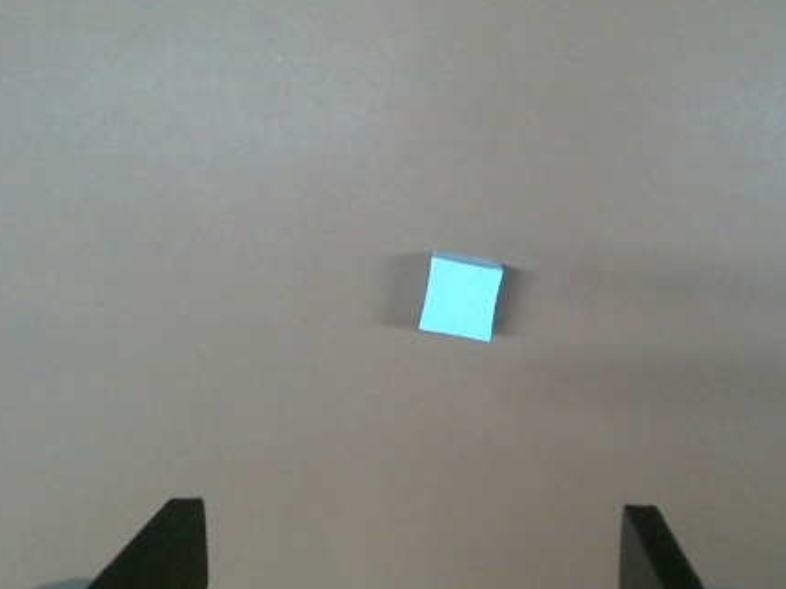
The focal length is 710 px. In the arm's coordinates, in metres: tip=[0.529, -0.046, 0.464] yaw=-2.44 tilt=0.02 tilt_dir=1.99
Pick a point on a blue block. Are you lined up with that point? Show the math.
Blue block: at (464, 299)
Where the gripper would land: (449, 301)
Gap right in the image ≈ 0.012 m
Gap up in the image ≈ 0.002 m
Image right, in the arm's axes = (cos(yaw), sin(yaw)) = (cos(-2.44), sin(-2.44)) = (-0.764, -0.645)
Image up, in the arm's axes = (-sin(yaw), cos(yaw)) = (0.645, -0.764)
Move = gap right × image right + gap up × image up = 0.012 × (-0.764, -0.645) + 0.002 × (0.645, -0.764) = (-0.008, -0.009) m
Goal = tip + move = (0.529, -0.046) + (-0.008, -0.009) = (0.521, -0.055) m
Distance to move = √((-0.008)² + (-0.009)²) = 0.012 m
Lined up (within 0.02 m)? 0.012 < 0.02, so yes
